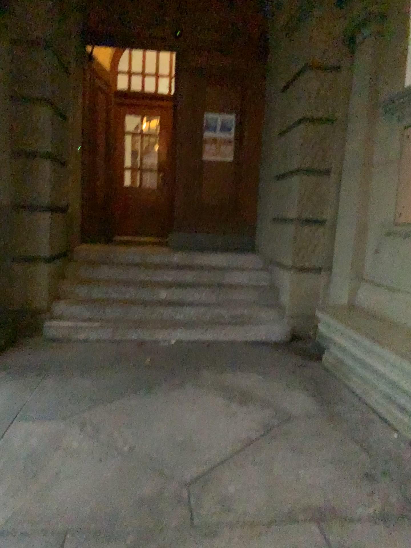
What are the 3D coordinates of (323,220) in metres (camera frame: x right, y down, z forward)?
(1.23, -0.49, 4.72)

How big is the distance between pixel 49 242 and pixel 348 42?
355 cm

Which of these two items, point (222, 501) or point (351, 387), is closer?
point (222, 501)

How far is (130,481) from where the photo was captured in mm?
2045

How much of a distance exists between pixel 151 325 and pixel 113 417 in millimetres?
1883

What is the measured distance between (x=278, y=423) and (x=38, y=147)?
335 cm

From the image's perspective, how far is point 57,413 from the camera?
2.70 meters

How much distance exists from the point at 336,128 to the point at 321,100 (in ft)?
1.04

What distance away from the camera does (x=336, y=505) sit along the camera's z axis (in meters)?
1.94

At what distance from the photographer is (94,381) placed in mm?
3223

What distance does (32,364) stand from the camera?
3535 millimetres

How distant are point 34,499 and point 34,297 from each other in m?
2.87

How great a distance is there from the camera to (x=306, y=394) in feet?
10.3

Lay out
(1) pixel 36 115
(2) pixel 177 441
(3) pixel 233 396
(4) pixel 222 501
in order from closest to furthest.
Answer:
(4) pixel 222 501, (2) pixel 177 441, (3) pixel 233 396, (1) pixel 36 115

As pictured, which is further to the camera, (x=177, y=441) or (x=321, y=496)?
(x=177, y=441)

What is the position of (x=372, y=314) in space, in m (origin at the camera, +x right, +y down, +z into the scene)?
(1.34, 0.37, 3.61)

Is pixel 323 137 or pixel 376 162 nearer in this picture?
pixel 376 162

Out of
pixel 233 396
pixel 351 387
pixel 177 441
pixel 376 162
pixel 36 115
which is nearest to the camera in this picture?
pixel 177 441

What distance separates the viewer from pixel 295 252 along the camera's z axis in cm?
483

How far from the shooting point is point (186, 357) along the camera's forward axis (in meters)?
3.84

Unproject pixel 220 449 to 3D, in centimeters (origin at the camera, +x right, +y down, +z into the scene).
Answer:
(8, 94, 236)

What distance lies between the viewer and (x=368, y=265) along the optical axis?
4.02m

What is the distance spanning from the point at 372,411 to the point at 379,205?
6.27 feet
